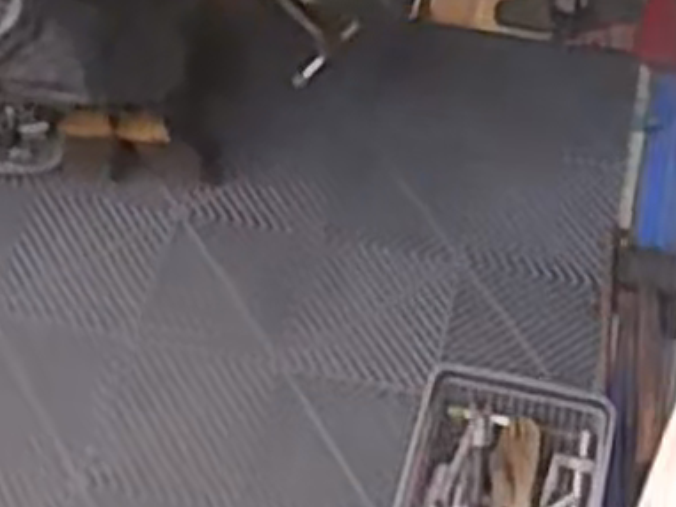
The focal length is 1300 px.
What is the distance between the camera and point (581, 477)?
5.015 ft

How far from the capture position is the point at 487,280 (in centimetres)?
170.7

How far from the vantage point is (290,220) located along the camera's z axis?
1.801m

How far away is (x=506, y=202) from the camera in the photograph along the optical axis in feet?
5.884

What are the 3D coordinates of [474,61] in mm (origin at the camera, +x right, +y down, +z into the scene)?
(207, -293, 1960)

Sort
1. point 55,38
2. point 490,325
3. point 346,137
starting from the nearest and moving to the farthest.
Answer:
point 55,38
point 490,325
point 346,137

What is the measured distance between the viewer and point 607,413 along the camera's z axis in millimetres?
1543

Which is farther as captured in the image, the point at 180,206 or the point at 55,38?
the point at 180,206

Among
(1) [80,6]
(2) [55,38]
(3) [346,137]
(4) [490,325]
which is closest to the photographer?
(1) [80,6]

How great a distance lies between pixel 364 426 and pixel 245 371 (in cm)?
17.8

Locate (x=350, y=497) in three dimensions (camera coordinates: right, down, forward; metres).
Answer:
(0.016, 0.291, 1.582)

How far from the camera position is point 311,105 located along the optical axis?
186.7 centimetres

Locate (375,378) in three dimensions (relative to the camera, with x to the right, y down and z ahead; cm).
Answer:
(4.8, 15.7, 165.1)

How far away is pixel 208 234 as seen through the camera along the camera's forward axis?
5.883 feet

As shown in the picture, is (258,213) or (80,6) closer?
(80,6)

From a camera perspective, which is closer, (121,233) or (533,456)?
(533,456)

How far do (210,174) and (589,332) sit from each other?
57.3cm

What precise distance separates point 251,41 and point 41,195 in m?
0.353

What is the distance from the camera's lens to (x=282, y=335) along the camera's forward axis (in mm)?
1707

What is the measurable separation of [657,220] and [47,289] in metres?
0.824

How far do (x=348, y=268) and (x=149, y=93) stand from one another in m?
0.367

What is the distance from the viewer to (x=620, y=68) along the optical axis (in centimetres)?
195.4

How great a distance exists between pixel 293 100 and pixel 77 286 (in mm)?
397
